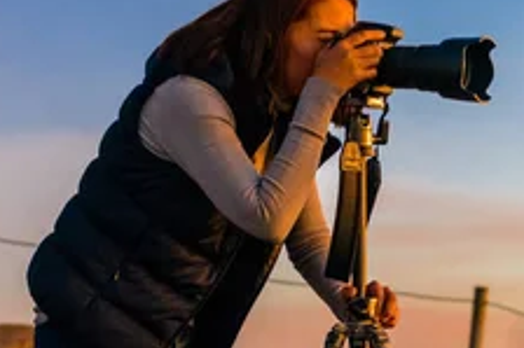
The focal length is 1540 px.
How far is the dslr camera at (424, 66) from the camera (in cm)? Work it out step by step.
Edges: (377, 67), (494, 70)
True size ≈ 28.1 cm
Size in pixels = √((494 - 377)² + (70 - 67)²) = 117 px
Depth = focal length · true size / size in pixels = 1540 · 28.1 / 117 = 369.9 cm
